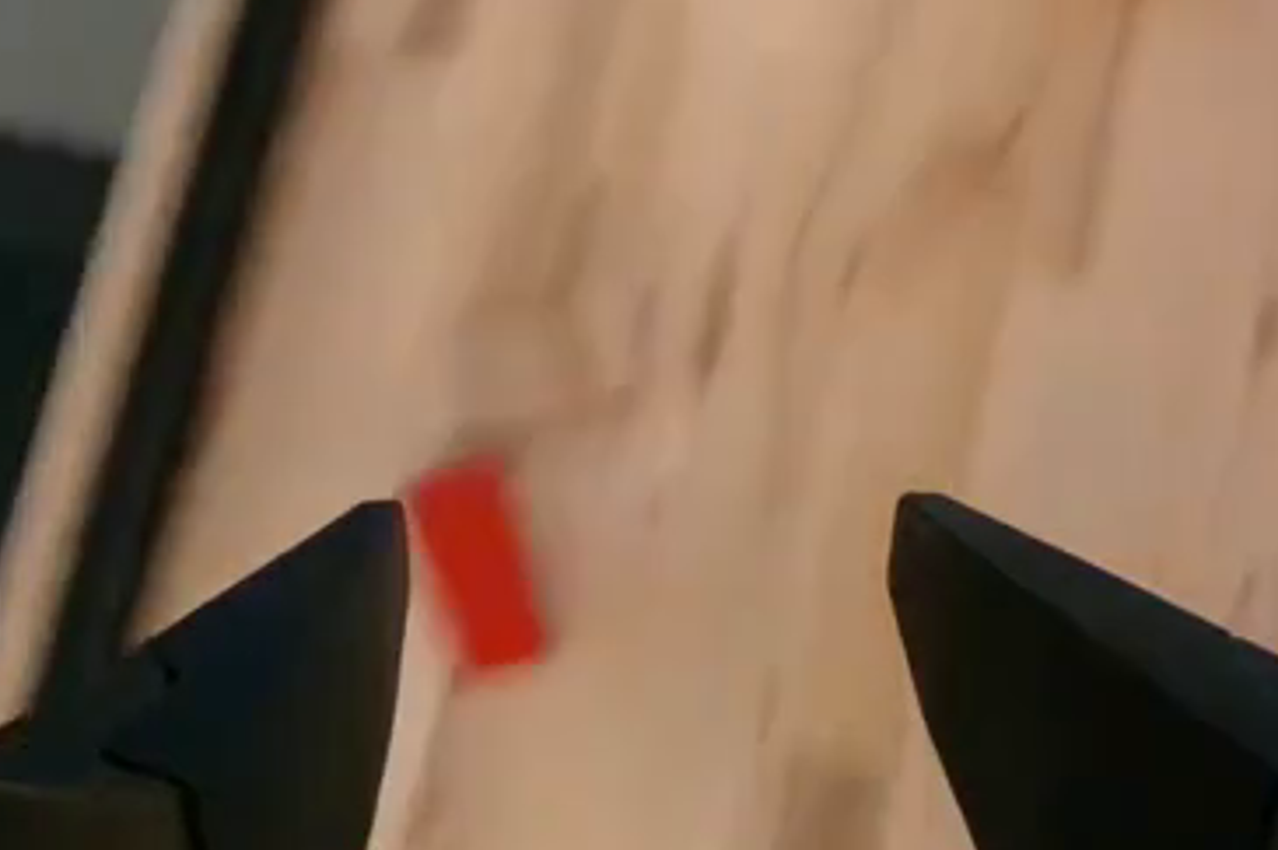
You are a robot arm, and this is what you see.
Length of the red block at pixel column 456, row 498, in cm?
Roughly 6.0 cm.
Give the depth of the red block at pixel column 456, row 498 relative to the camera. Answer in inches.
Roughly 12.8 in.
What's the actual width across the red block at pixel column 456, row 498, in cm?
Roughly 2.6 cm.
